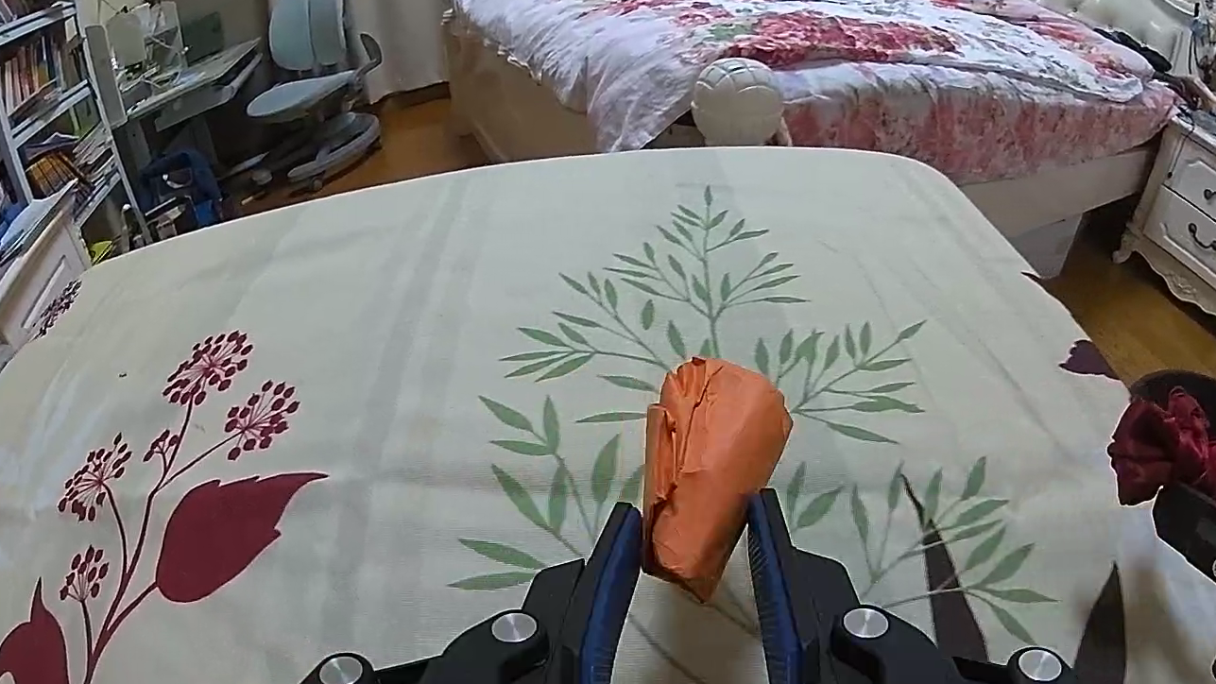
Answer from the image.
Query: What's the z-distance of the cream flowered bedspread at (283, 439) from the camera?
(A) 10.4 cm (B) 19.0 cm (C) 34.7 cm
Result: B
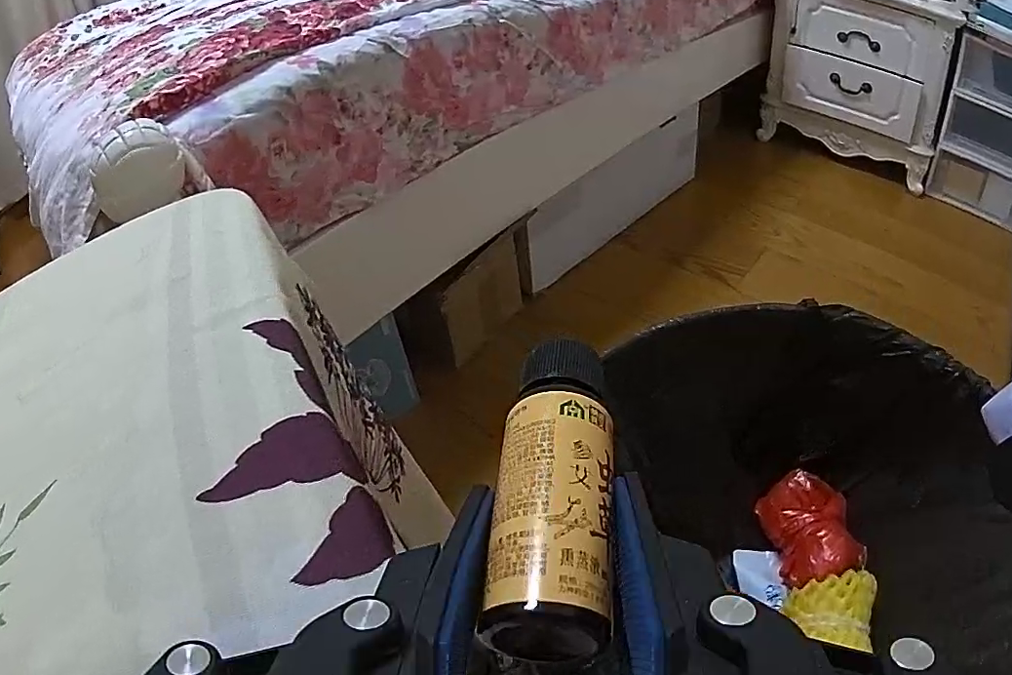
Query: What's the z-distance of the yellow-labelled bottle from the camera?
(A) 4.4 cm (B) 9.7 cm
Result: B
